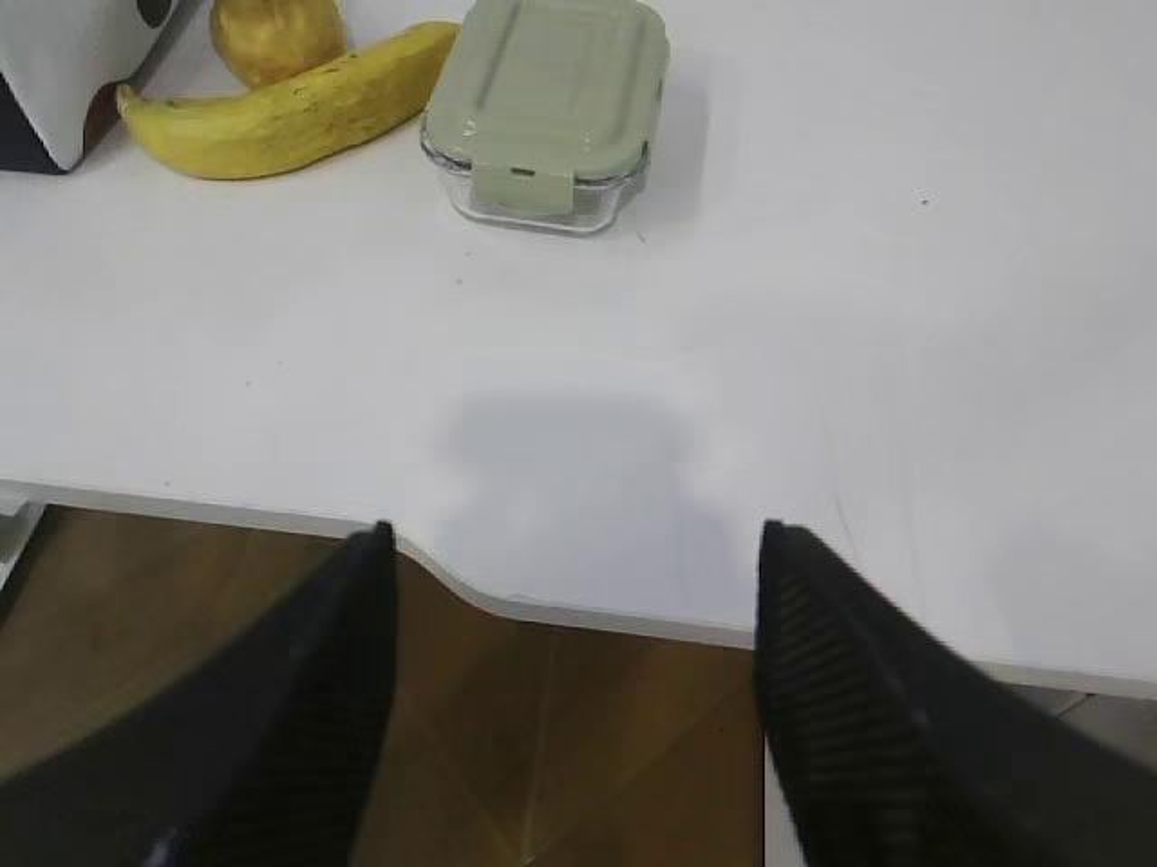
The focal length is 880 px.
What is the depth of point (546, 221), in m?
0.425
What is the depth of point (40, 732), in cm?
108.5
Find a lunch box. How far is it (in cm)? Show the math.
Location: (548, 107)
Endpoints: (433, 91), (654, 126)
Size in pixels = sqrt((654 - 433)^2 + (126 - 91)^2) = 224 px
True size ≈ 10.2 cm
Distance from the camera = focal length * true size / size in pixels = 880 * 10.2 / 224 = 40.1 cm
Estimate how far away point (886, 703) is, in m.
0.078
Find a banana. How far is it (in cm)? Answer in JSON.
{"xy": [288, 107], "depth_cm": 43.5}
